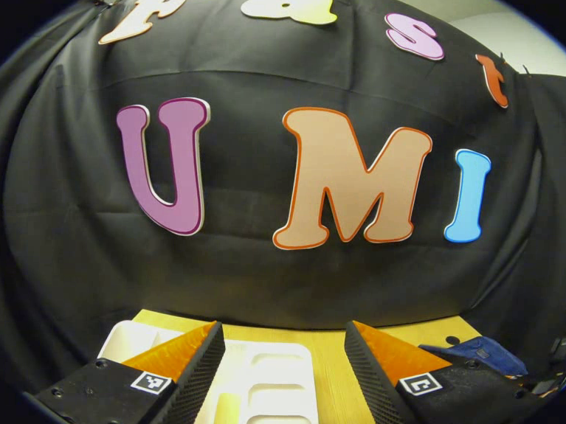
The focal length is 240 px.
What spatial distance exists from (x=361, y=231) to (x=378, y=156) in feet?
0.611

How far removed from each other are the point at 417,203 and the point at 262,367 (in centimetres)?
50.4

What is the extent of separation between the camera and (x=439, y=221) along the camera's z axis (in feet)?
1.681

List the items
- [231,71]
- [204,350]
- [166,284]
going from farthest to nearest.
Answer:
[166,284] > [231,71] > [204,350]

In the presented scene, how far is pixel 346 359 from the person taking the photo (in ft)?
1.564

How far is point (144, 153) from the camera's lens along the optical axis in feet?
1.364

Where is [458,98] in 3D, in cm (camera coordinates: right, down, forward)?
(47.2, -36.3, 43.8)

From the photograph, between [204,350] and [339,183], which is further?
[339,183]

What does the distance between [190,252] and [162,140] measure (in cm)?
28.3

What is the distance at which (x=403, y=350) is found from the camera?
91 millimetres

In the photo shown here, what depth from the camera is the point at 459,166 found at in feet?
1.576

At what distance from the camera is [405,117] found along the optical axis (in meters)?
0.436

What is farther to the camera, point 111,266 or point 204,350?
point 111,266

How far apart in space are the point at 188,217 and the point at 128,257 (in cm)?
26.3

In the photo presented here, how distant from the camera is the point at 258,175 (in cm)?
44.9

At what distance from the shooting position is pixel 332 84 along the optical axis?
1.326 feet

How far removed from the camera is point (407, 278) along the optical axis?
0.549 meters

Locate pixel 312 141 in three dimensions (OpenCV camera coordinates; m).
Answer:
(0.055, -0.151, 0.422)

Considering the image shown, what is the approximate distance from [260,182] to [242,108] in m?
0.170

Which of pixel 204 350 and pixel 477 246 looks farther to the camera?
pixel 477 246

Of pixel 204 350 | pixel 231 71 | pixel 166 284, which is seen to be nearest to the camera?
pixel 204 350

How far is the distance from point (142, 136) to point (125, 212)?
21.1 cm

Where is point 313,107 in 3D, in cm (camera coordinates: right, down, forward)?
(5.6, -22.6, 40.5)
